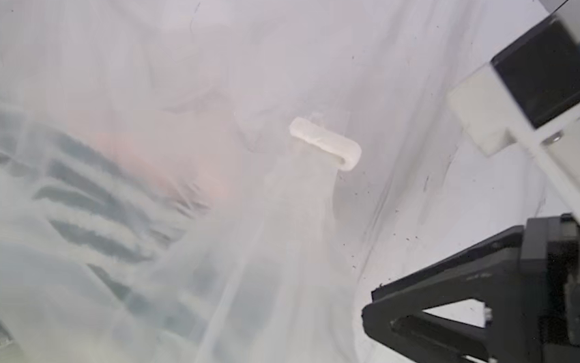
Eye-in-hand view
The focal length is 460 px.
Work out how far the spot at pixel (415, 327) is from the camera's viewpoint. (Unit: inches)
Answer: 8.8 inches
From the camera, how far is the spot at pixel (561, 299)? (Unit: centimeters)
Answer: 17.6 centimeters
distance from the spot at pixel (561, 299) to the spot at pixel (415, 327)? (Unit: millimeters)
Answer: 65 millimeters
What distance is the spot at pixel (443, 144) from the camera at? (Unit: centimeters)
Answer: 44.3 centimeters
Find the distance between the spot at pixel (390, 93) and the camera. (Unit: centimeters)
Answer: 44.1 centimeters
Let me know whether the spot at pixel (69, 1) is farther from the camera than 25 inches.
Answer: No
